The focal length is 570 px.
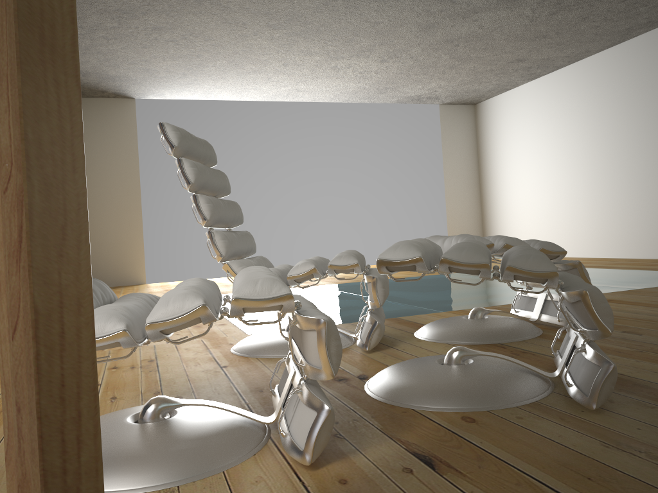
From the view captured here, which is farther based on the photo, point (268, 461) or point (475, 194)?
point (475, 194)

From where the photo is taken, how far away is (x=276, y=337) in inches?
93.6

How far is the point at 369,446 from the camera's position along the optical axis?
1.24 m

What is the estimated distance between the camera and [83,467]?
25.3 inches

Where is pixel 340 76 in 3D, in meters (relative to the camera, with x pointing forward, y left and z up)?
(7.09, -0.15, 1.90)

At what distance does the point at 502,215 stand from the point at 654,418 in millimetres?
7653

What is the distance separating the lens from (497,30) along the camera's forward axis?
578cm

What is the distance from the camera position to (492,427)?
51.7 inches

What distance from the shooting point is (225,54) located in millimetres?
5998

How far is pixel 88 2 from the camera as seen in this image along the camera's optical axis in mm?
4540

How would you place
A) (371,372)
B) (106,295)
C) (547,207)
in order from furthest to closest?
(547,207) → (371,372) → (106,295)

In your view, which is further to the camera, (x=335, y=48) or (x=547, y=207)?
(x=547, y=207)

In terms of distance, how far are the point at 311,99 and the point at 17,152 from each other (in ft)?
25.4

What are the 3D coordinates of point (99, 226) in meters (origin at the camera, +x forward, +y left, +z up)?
(7.31, 2.95, 0.04)

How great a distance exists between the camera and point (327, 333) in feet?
3.73

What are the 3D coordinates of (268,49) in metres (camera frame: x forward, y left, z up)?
(5.90, 0.63, 1.87)

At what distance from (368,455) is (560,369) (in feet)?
2.36

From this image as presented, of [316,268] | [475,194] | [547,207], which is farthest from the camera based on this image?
[475,194]

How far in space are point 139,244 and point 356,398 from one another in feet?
21.0

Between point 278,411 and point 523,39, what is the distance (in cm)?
579

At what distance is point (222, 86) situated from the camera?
719 centimetres

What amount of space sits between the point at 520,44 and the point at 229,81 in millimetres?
3423

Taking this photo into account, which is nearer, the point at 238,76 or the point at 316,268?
the point at 316,268
